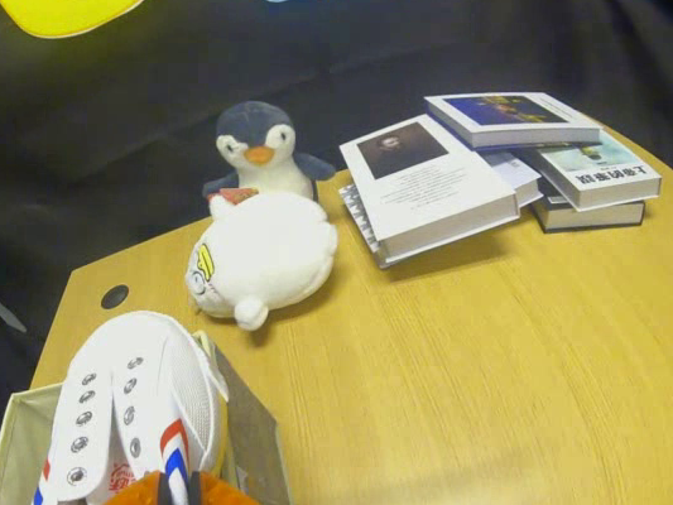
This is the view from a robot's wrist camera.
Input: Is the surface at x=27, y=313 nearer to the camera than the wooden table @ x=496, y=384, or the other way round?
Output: The wooden table @ x=496, y=384.
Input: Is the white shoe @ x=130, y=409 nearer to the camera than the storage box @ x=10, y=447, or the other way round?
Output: The white shoe.
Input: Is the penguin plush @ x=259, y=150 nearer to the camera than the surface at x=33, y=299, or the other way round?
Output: The penguin plush @ x=259, y=150.
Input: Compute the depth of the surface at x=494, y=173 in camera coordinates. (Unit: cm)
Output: About 44.7 centimeters.
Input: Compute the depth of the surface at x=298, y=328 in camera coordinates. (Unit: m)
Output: About 0.454 meters.
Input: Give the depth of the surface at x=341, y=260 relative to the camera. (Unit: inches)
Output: About 20.7 inches.
